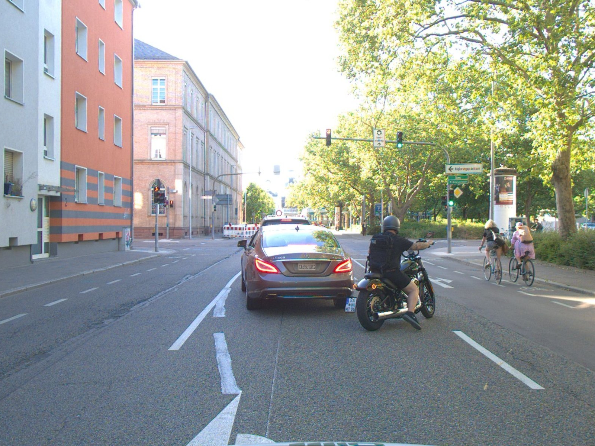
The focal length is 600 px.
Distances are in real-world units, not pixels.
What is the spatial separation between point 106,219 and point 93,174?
256cm

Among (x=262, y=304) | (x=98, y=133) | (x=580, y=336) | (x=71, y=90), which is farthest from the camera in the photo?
(x=98, y=133)

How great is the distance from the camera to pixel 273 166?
51970mm

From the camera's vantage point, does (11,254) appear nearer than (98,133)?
Yes

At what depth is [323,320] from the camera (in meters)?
9.27

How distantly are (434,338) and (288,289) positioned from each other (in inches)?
98.9

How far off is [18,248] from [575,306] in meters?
15.8

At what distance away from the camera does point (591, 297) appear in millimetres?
13014

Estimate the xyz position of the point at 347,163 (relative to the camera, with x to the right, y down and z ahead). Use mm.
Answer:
(5841, -6584, 69597)

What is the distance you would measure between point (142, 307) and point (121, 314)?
82cm

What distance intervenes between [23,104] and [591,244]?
1784cm

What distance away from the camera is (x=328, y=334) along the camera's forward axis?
26.8 ft

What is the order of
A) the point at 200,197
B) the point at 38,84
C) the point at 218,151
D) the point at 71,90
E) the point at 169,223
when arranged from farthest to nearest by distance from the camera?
the point at 218,151
the point at 200,197
the point at 169,223
the point at 71,90
the point at 38,84

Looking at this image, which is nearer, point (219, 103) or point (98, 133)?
point (98, 133)

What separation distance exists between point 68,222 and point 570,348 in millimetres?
19238

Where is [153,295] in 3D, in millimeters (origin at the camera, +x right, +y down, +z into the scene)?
(-3069, 1478, 12858)

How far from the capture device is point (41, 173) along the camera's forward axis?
66.4ft

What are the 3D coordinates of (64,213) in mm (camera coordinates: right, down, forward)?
(-8529, -340, 22094)

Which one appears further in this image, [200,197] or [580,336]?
[200,197]

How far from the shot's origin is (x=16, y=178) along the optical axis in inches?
738

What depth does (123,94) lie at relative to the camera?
29.6 m

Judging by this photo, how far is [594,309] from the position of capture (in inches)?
436

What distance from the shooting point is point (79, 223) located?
23.6 meters
